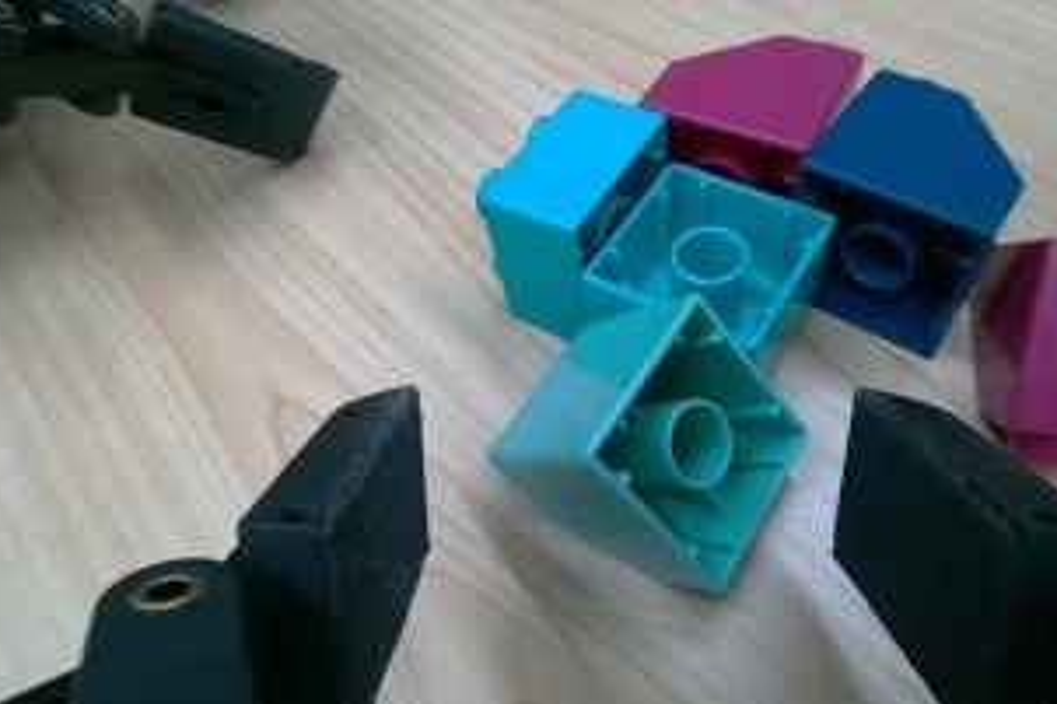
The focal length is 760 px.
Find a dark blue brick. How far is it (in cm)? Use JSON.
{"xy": [904, 194], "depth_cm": 11.7}
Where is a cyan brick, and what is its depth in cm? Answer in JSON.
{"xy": [568, 194], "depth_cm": 12.5}
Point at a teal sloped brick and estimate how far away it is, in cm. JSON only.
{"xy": [649, 436], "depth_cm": 11.0}
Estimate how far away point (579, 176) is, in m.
0.127
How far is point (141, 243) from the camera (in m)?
0.177
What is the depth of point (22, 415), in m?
0.154
